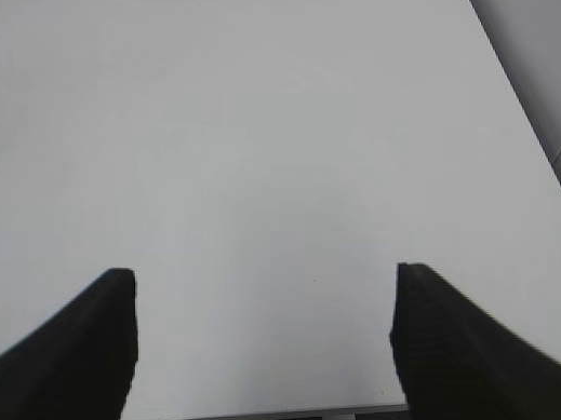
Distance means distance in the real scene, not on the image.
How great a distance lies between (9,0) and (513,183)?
0.546 metres

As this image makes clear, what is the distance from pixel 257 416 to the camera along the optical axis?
343mm

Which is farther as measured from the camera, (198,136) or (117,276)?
(198,136)

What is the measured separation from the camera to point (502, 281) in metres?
0.408

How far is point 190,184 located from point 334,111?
0.522 feet

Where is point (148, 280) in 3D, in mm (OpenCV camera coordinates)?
(-96, 51, 388)

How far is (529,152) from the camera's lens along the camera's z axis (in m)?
0.489

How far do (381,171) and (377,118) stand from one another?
0.066 metres

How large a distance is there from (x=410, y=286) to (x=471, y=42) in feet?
1.796

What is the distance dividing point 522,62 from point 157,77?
0.373 metres

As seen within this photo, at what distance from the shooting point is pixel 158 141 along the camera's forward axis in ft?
1.532

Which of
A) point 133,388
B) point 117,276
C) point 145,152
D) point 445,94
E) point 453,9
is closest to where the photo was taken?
point 117,276

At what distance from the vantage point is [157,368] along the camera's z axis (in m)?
0.352

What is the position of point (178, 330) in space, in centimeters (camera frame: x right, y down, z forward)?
(-7.0, 8.3, 36.8)

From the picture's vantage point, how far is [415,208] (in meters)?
0.443

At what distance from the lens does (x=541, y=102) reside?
52.3 centimetres

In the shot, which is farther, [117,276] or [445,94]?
[445,94]

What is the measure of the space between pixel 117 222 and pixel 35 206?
0.220 ft

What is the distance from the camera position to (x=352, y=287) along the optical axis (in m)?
0.397

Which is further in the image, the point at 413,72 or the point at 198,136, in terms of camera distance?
the point at 413,72

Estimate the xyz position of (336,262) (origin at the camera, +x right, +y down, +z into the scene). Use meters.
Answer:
(0.043, 0.041, 0.408)

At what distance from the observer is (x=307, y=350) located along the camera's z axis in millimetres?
366

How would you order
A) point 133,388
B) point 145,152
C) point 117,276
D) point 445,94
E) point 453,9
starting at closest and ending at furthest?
point 117,276 → point 133,388 → point 145,152 → point 445,94 → point 453,9
